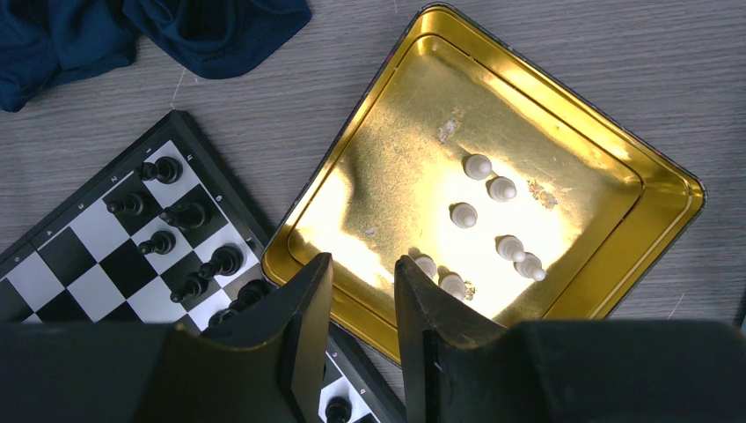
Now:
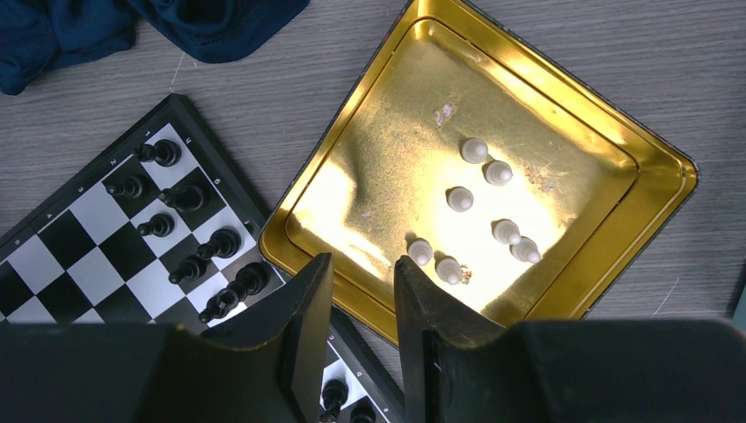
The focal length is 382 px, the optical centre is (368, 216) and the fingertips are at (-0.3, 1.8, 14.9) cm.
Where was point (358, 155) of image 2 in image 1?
[361, 171]
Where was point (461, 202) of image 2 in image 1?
[465, 219]
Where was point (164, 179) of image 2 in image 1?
[165, 196]
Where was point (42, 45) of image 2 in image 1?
[42, 62]
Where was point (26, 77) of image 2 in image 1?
[26, 95]
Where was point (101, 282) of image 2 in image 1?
[102, 299]
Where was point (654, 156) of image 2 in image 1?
[658, 173]
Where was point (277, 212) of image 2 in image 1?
[281, 229]
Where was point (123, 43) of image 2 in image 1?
[124, 59]
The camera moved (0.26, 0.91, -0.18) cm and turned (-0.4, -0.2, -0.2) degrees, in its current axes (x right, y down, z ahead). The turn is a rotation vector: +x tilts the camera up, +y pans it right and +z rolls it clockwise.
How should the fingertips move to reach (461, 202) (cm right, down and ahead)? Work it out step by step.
Same point in image 1: (465, 219)
Lens distortion: small
Without the rotation = (465, 219) rotated by (0.4, 0.2, 0.2) degrees = (466, 217)
Disparity in y = 217 − 202 = 15 px
Pixels from centre = 217 − 216 = 1 px
Depth = (focal length × move down − pixels from centre × move ahead) / disparity = (382 × 0.91 − 1 × (-0.18)) / 15 = (347.62 − (-0.18)) / 15 = 347.8 / 15 = 23.2 cm
Right of the camera = (x − centre x) × depth / focal length = (461 − 368) × 23.2 / 382 = 5.6 cm
Down from the camera = (y − centre y) × depth / focal length = (202 − 216) × 23.2 / 382 = -0.9 cm
Offset = (right, down, depth) − fingertips = (5.6, -0.9, 23.2) − (-0.3, 1.8, 14.9) = (5.9, -2.7, 8.3) cm
If I closed now, would that point be between the fingertips? no
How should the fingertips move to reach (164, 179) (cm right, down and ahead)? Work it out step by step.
Same point in image 1: (165, 196)
Lens distortion: small
Without the rotation = (165, 196) rotated by (0.4, 0.2, 0.2) degrees = (167, 193)
Disparity in y = 193 − 179 = 14 px
Pixels from centre = 193 − 216 = -23 px
Depth = (focal length × move down − pixels from centre × move ahead) / disparity = (382 × 0.91 − (-23) × (-0.18)) / 14 = (347.62 − 4.14) / 14 = 343.48 / 14 = 24.5 cm
Right of the camera ≈ -13.2 cm
Down from the camera ≈ -2.4 cm
Offset = (right, down, depth) − fingertips = (-13.2, -2.4, 24.5) − (-0.3, 1.8, 14.9) = (-12.9, -4.2, 9.6) cm
If I closed now, would that point be between the fingertips? no
